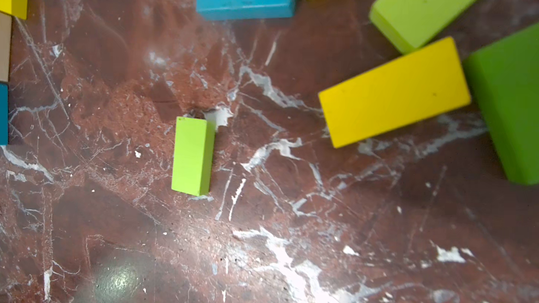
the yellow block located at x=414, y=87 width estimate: 3.0 cm
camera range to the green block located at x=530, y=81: 10.6 cm
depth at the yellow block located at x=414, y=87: 12.1 cm
